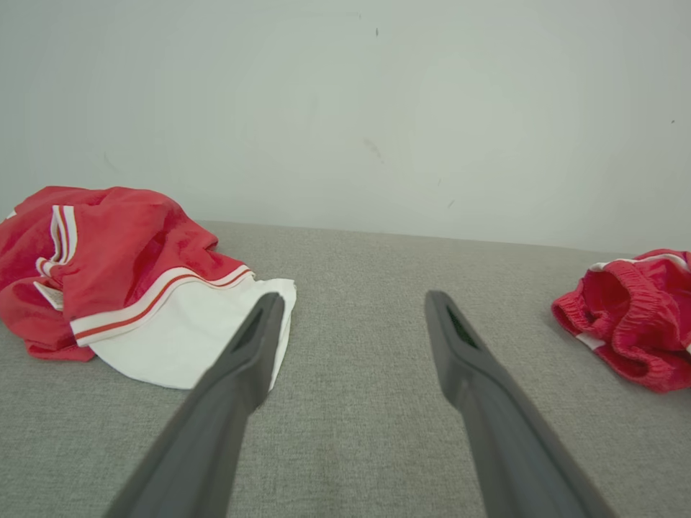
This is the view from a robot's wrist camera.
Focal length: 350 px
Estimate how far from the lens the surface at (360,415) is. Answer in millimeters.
I'd say 209 mm.

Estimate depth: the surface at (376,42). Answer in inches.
21.2 in, roughly.

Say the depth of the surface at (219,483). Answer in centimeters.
The depth is 6.3 cm.

